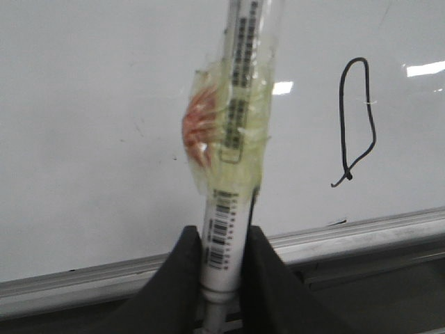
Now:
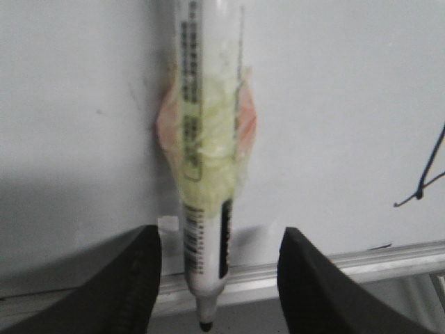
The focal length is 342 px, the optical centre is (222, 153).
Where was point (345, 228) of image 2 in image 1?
[301, 208]
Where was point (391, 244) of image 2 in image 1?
[346, 220]
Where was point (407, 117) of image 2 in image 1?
[309, 120]
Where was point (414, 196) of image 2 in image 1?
[345, 177]
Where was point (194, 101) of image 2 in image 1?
moved
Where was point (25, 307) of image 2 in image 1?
[88, 277]
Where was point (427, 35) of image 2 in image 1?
[296, 71]
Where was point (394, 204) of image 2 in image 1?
[331, 185]
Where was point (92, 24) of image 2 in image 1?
[113, 97]
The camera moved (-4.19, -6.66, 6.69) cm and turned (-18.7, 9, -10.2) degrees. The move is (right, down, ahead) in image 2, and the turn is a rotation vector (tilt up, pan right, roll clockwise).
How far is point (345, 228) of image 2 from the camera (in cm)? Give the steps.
Same point in image 1: (301, 208)
Lens distortion: small
Corrected for the turn = (301, 208) rotated by (18.7, -9, 10.2) degrees = (245, 104)
Disparity in y = 104 - 228 = -124 px
Pixels from centre = 104 - 153 = -49 px
Depth = (focal length * move down - pixels from centre * move ahead) / disparity = (342 * (-6.66) - (-49) * 6.69) / (-124) = (-2277.72 - (-327.81)) / (-124) = -1949.91 / (-124) = 15.7 cm
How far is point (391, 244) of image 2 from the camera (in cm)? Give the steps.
Same point in image 1: (346, 220)
Lens distortion: small
Corrected for the turn = (346, 220) rotated by (18.7, -9, 10.2) degrees = (283, 122)
Disparity in y = 122 - 244 = -122 px
Pixels from centre = 122 - 153 = -31 px
Depth = (focal length * move down - pixels from centre * move ahead) / disparity = (342 * (-6.66) - (-31) * 6.69) / (-122) = (-2277.72 - (-207.39)) / (-122) = -2070.33 / (-122) = 17.0 cm
